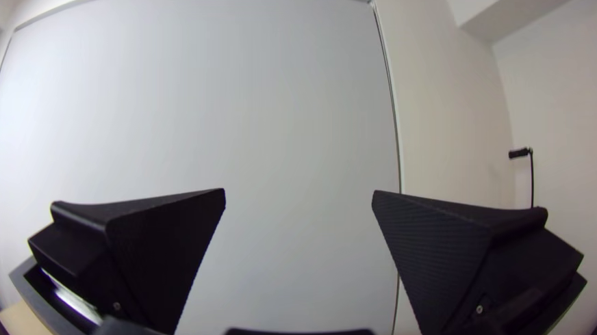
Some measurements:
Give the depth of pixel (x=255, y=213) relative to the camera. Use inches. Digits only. 23.3
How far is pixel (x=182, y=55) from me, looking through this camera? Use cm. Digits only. 54.1
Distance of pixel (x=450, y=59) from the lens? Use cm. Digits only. 78.2
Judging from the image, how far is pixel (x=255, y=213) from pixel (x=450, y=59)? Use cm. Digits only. 97.2
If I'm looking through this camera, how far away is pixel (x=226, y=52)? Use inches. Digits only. 22.5
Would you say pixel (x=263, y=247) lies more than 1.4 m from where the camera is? no
